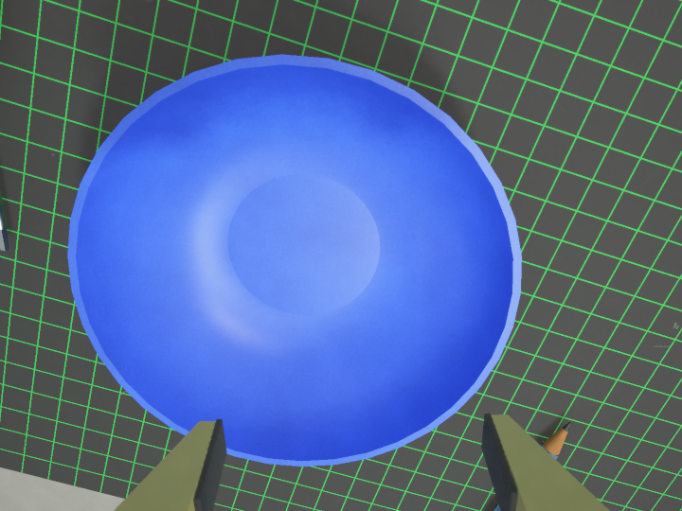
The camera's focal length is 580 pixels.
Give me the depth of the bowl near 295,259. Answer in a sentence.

The range from the camera to the bowl near 295,259 is 25.4 cm.

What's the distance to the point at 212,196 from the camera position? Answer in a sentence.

The point at 212,196 has a depth from the camera of 24.3 cm.

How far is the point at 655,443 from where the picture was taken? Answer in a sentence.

The point at 655,443 has a depth from the camera of 29.3 cm.

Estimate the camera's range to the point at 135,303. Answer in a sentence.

In camera coordinates, the point at 135,303 has a depth of 24.0 cm.

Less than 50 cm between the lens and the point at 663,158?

Yes.

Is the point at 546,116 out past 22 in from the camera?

No.

